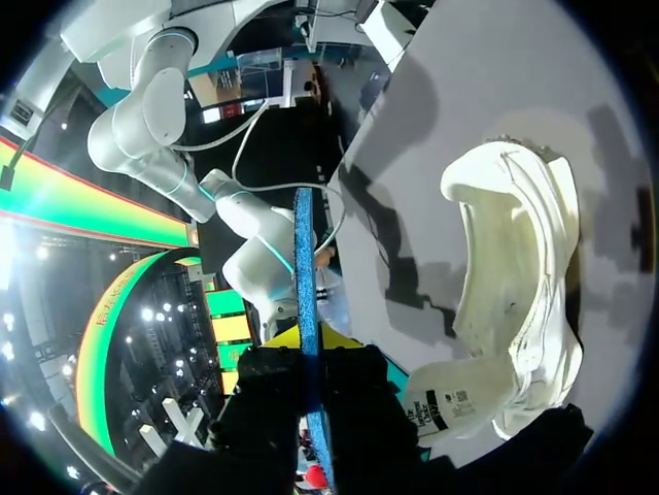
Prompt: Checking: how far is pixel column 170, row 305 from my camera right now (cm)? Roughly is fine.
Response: It's about 507 cm away.

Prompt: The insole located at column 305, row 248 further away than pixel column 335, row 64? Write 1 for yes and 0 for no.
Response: 0

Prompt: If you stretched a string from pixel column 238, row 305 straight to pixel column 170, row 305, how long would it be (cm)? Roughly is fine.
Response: 221 cm

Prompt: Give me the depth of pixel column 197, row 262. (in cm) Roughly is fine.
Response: I'd estimate 622 cm.

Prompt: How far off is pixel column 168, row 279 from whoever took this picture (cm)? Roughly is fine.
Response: I'd say 520 cm.

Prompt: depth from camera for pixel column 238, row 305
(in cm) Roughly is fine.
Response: Looks like 641 cm.

